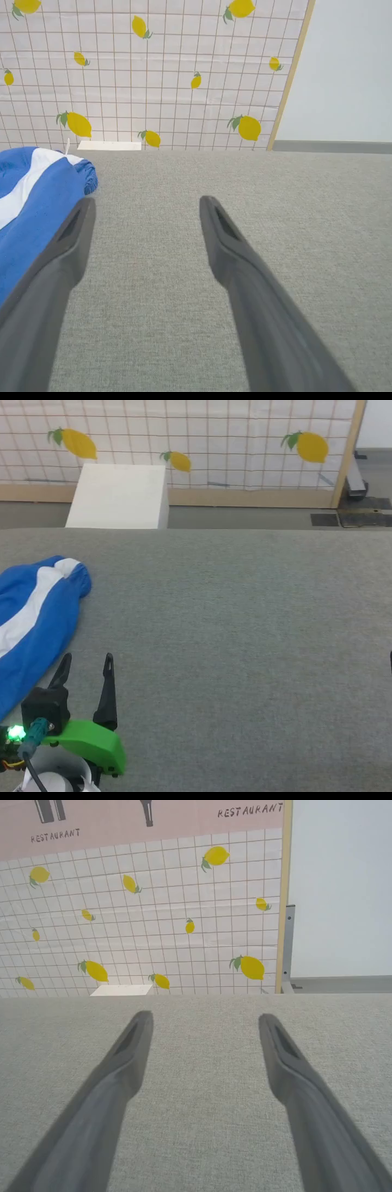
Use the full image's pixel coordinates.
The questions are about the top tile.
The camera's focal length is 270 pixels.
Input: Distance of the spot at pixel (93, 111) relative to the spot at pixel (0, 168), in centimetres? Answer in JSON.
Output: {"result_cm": 65.5}
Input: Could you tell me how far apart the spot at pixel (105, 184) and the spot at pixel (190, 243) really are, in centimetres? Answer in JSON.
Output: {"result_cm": 14.5}
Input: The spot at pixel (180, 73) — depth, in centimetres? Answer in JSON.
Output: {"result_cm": 82.5}
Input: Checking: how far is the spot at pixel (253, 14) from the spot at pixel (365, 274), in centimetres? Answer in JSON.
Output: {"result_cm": 76.8}
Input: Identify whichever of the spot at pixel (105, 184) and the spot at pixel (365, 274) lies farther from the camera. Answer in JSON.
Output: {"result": "spot at pixel (105, 184)"}
